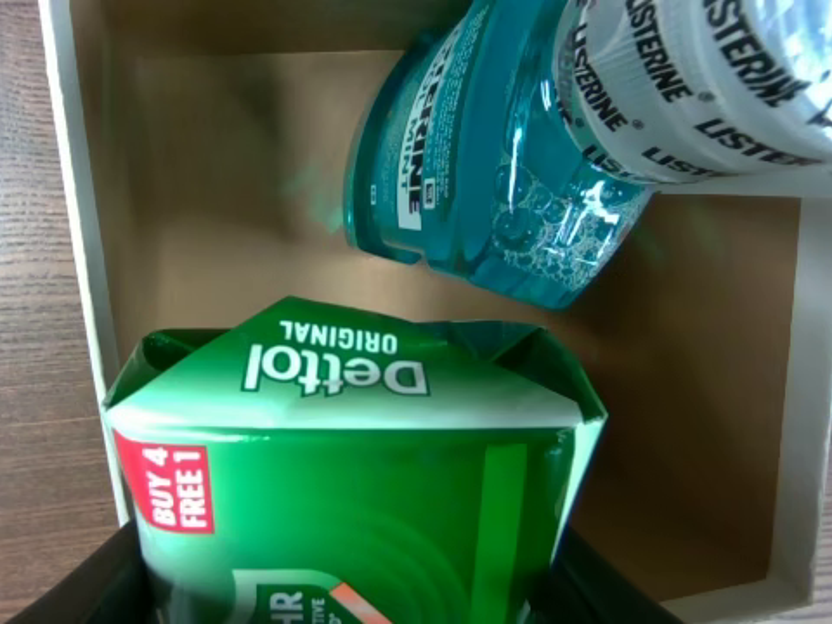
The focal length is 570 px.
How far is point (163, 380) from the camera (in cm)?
6.4
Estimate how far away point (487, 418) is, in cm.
6.1
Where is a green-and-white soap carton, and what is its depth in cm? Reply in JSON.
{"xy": [356, 444], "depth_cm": 6.0}
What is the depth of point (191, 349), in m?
0.07
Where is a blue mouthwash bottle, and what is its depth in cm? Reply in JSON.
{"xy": [479, 196], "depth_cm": 9.8}
